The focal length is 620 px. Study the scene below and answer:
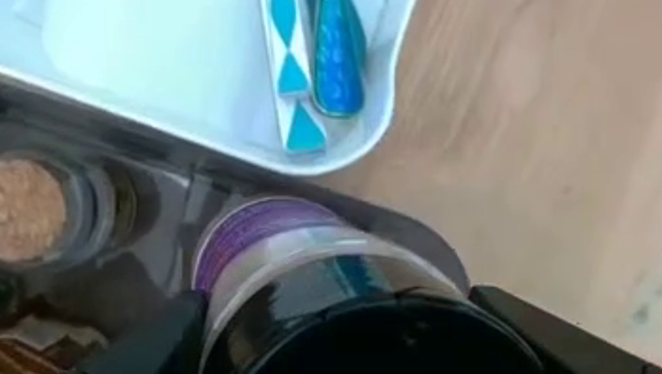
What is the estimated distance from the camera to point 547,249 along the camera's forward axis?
24.2 cm

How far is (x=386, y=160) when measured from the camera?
23.8 centimetres

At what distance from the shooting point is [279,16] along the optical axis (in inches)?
7.48

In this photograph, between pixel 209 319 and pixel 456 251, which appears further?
pixel 456 251

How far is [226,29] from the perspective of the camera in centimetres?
23.0

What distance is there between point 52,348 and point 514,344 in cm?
15.4

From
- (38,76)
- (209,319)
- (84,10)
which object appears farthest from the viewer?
(84,10)

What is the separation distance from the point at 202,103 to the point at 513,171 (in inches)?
4.76

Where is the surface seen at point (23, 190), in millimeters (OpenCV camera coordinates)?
(-88, 1, 169)

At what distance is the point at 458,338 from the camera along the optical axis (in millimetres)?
70

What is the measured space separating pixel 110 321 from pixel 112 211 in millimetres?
55

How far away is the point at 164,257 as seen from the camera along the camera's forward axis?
0.231m

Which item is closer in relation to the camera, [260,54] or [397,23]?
[397,23]

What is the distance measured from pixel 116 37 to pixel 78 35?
14mm

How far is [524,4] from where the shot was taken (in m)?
0.242

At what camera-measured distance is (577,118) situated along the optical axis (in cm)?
24.3

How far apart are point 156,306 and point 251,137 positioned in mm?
74

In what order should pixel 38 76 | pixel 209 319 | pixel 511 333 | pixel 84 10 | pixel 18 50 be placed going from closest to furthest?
pixel 511 333
pixel 209 319
pixel 38 76
pixel 18 50
pixel 84 10

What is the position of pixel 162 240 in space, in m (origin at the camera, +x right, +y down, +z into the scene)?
(-0.065, 0.020, 0.231)

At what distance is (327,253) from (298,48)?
0.113 metres

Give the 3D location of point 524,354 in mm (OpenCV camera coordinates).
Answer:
(22, 19, 72)

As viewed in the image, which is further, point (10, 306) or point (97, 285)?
point (97, 285)

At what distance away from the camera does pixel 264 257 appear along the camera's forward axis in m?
0.096
